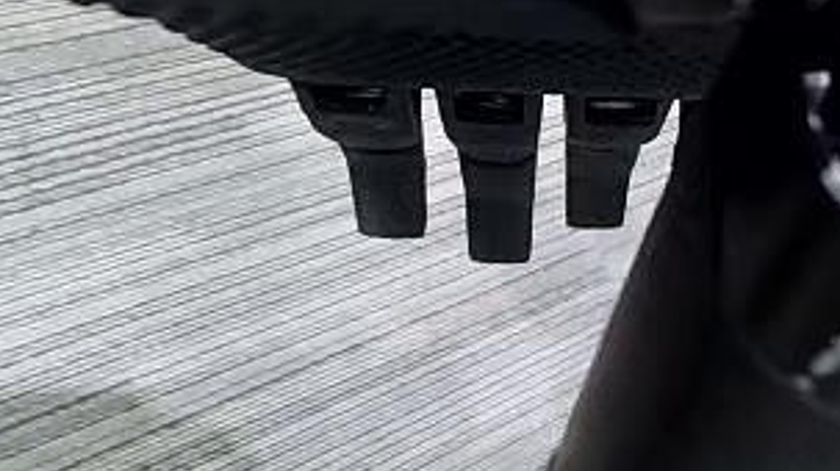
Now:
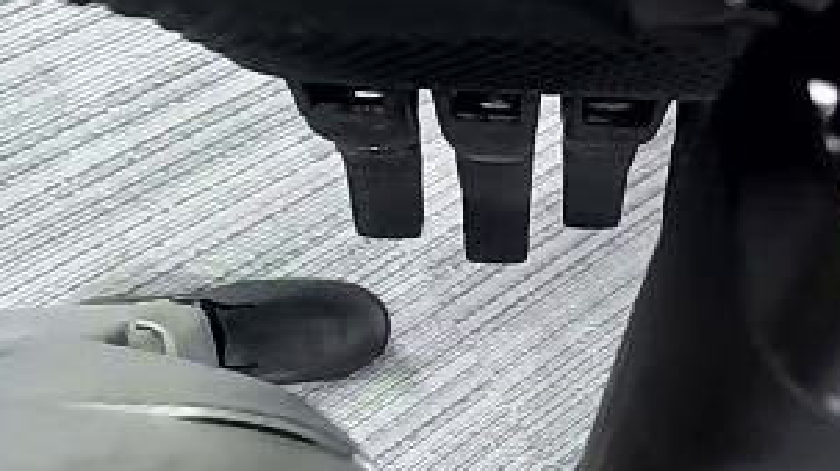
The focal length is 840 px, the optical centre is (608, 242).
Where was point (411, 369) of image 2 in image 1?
hidden
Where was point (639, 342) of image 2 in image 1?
on the gripper
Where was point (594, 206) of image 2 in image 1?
on the gripper
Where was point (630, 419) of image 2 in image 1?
on the gripper
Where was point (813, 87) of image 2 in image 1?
on the gripper
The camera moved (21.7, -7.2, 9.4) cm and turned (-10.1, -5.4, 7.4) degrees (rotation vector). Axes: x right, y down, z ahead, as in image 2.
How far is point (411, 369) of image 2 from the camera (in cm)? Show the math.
Match in image 1: hidden, so can't triangulate
Depth ≈ 60.5 cm
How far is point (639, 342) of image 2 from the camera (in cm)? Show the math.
Match in image 1: it moves with the camera, so can't triangulate
Depth ≈ 7.4 cm
